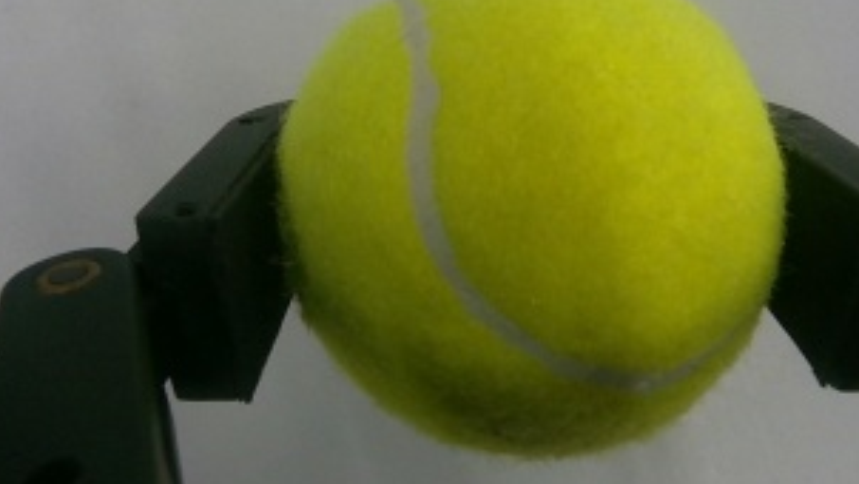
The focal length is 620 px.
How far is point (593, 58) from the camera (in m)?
0.07
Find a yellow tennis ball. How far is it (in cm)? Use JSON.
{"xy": [533, 163], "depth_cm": 6.8}
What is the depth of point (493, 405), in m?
0.07
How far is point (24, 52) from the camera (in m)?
0.15
